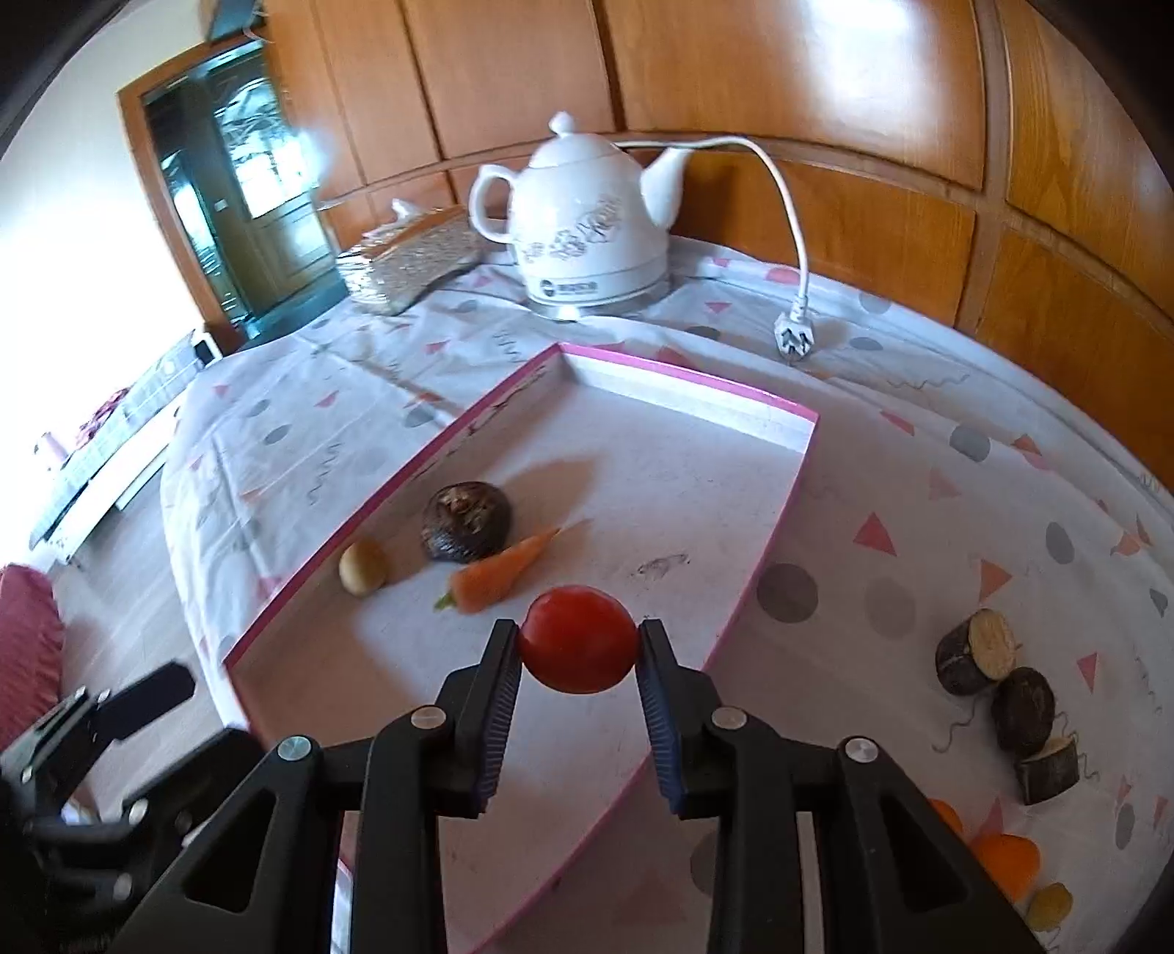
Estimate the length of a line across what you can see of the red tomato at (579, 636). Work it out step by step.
Real span: about 2.7 cm
Endpoints: (573, 692), (585, 586)
Apparent span = sqrt((585 - 573)^2 + (692 - 586)^2) = 107 px
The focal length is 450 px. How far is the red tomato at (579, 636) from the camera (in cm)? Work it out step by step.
Depth = focal length * real span / apparent span = 450 * 2.7 / 107 = 11.4 cm
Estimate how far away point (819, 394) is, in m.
0.250
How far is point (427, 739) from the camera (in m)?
0.070
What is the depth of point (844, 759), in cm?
6.2
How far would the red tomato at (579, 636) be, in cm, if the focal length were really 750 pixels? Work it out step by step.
Depth = focal length * real span / apparent span = 750 * 2.7 / 107 = 18.9 cm
